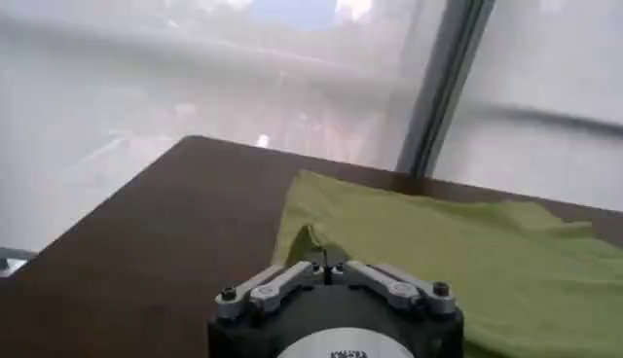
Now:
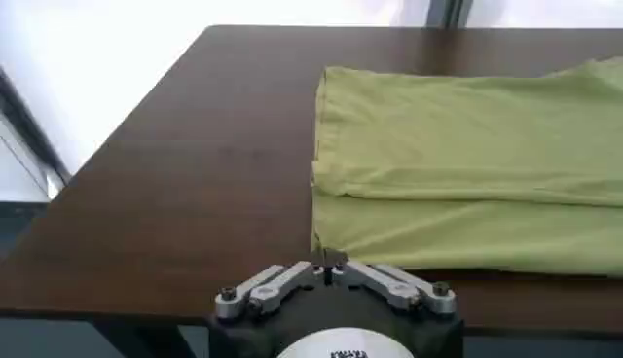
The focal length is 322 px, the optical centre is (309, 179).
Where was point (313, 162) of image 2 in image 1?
hidden
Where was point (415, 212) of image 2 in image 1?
out of view
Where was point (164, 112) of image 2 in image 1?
[121, 229]
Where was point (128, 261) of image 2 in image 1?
out of view
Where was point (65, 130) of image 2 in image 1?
[24, 196]
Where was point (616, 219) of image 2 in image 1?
out of view
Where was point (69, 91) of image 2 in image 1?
[42, 160]
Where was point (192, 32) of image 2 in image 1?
[181, 129]
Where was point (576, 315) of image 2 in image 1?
out of view
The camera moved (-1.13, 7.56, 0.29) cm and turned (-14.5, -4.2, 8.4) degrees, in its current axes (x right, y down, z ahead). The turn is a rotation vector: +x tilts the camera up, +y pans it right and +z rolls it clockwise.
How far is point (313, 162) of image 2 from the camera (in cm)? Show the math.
In image 1: hidden, so can't triangulate
Depth by eye ≈ 30.6 cm
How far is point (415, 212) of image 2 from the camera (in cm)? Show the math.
In image 1: out of view, so can't triangulate
Depth by eye ≈ 26.3 cm
